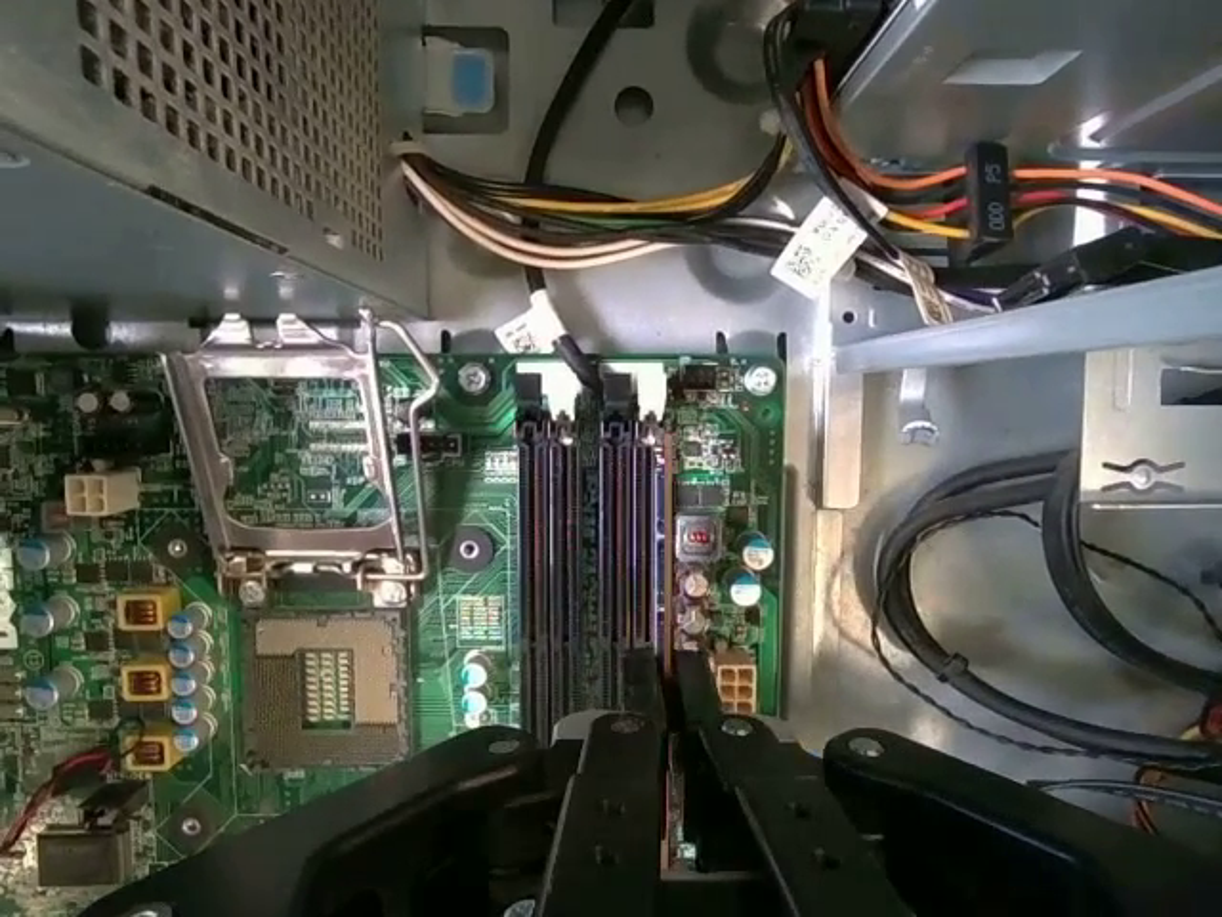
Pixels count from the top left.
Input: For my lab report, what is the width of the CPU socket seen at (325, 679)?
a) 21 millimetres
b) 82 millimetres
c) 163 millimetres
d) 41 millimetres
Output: d) 41 millimetres
